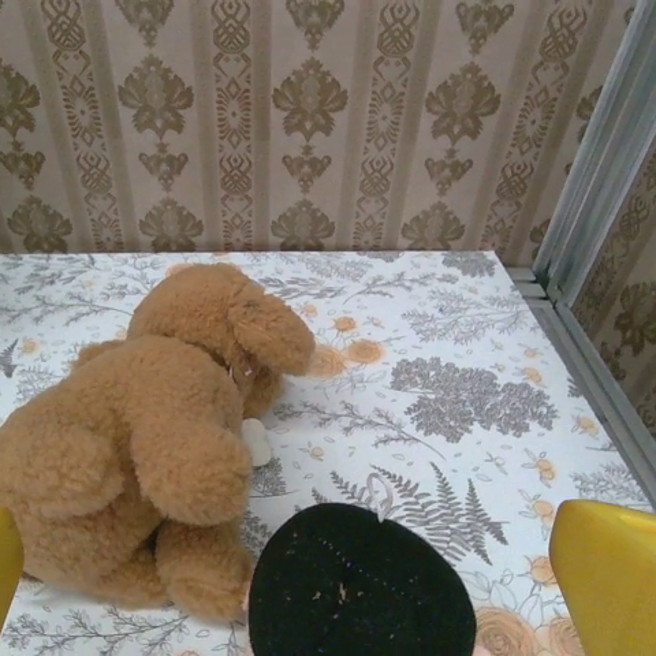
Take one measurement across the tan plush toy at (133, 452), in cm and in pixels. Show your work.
True size ~ 21.1 cm
Edge pixels: (93, 597), (185, 269)
Size in pixels = sqrt((185 - 93)**2 + (597 - 269)**2) = 341 px
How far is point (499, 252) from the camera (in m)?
0.603
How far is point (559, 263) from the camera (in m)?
0.578
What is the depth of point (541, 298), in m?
0.571
